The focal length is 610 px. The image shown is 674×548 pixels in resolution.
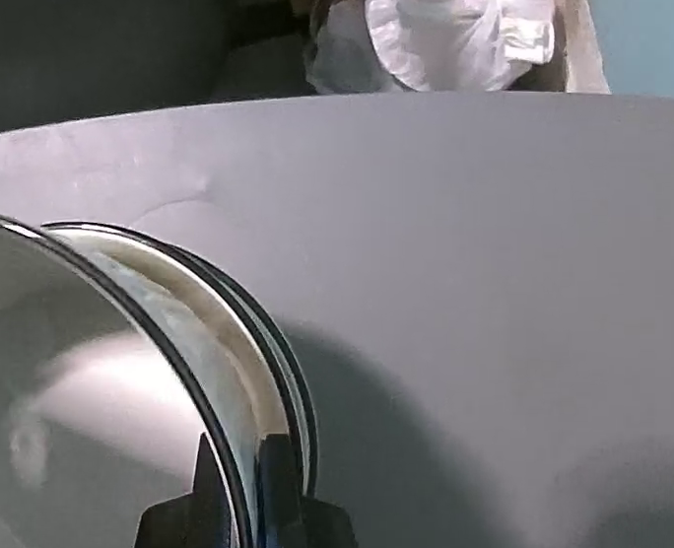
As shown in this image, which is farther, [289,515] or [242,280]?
[242,280]

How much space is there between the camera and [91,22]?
1.448 feet

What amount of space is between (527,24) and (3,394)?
0.520 metres

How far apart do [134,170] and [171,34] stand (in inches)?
11.18

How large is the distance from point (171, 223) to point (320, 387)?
0.074 metres

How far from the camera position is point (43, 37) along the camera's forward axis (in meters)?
0.443

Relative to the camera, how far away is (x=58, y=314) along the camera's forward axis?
0.447 feet

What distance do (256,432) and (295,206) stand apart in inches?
3.87

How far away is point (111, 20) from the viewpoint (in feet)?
1.444

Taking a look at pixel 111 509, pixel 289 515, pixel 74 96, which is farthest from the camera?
pixel 74 96

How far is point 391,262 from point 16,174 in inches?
5.60

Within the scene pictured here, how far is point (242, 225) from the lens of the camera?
0.199 m

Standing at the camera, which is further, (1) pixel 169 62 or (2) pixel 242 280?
(1) pixel 169 62

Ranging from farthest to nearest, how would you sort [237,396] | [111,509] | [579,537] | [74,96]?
[74,96] → [579,537] → [111,509] → [237,396]

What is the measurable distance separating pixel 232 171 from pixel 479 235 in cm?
8.5

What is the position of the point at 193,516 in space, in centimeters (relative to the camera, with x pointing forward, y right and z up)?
(8.8, -2.2, -3.8)

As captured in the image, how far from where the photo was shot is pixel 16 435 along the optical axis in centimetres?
14.0

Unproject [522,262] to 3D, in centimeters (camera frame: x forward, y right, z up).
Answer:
(19.4, 6.1, 0.4)

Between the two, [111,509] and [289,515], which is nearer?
[289,515]

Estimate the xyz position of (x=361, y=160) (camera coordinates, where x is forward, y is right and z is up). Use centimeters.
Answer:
(19.9, 0.8, 3.8)

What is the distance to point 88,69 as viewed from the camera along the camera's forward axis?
0.439m

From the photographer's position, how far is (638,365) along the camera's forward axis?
189mm

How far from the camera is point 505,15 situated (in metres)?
0.512
